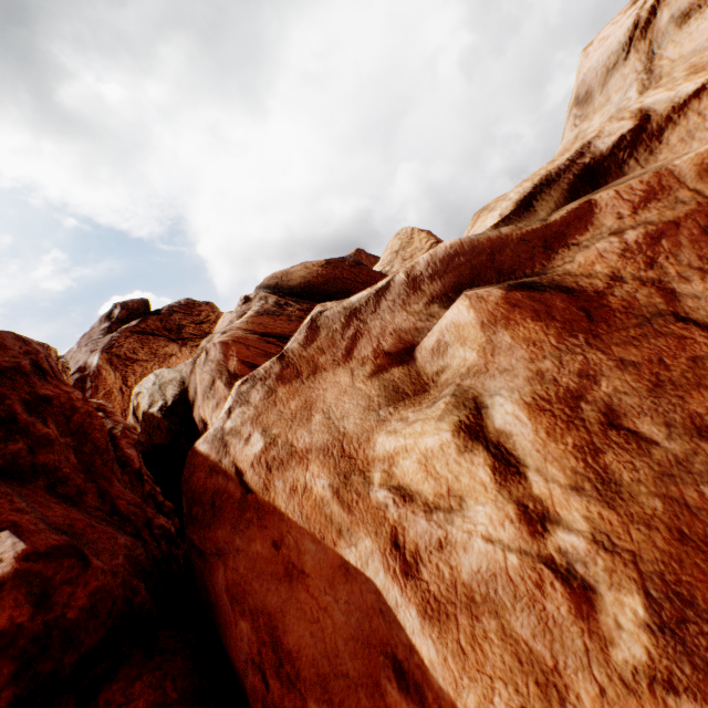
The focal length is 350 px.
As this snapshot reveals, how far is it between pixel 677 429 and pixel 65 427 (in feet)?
27.7

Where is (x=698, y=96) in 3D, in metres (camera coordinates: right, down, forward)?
(3.75, -2.80, 3.85)

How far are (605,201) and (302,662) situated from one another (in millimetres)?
6135

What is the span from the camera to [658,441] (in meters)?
3.20

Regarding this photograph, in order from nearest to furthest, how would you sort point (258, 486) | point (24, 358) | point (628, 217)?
point (628, 217) → point (258, 486) → point (24, 358)

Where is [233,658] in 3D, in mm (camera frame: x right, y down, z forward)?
(-1396, 3545, 4117)

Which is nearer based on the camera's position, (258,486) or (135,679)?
(135,679)

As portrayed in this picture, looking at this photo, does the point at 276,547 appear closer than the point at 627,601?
No

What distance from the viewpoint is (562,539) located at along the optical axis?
3084 mm

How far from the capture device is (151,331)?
3491 cm

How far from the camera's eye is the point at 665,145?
4164 mm

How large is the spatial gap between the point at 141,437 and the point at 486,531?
1344cm

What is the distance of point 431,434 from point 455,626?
1813mm

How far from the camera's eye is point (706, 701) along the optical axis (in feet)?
7.86

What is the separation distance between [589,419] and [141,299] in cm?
4465

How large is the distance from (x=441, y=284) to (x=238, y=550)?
14.7ft

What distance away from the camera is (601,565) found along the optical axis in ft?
9.51

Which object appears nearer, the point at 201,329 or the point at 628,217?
the point at 628,217

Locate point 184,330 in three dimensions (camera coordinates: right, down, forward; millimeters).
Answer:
(-17688, -2478, 36875)

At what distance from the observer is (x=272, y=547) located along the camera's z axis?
14.5 feet

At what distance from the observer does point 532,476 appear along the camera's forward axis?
344 centimetres

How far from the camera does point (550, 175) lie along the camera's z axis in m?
5.14

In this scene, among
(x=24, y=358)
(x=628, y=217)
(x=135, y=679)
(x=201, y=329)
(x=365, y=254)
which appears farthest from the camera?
(x=365, y=254)
